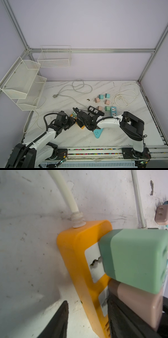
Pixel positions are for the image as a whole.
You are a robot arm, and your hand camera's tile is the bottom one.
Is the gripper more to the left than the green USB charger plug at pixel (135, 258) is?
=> Yep.
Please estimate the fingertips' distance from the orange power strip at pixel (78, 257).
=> 5.2 centimeters.
